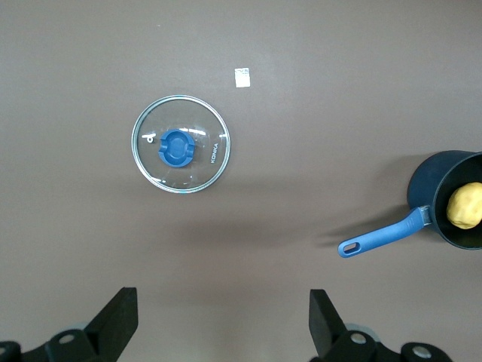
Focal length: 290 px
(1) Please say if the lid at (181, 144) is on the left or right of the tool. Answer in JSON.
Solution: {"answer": "left"}
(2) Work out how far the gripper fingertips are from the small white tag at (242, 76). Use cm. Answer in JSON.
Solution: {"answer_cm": 41.7}
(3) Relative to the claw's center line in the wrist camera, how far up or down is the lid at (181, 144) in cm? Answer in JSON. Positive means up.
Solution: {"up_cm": 9.9}
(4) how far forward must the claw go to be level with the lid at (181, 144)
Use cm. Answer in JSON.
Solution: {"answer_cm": 31.8}
